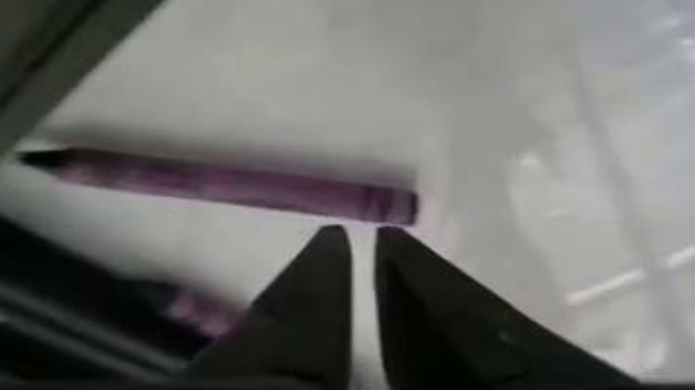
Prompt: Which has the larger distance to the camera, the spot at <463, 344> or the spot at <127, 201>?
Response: spot at <127, 201>

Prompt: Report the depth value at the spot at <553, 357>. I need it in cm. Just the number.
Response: 6.5

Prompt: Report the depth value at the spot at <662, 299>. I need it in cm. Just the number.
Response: 20.5

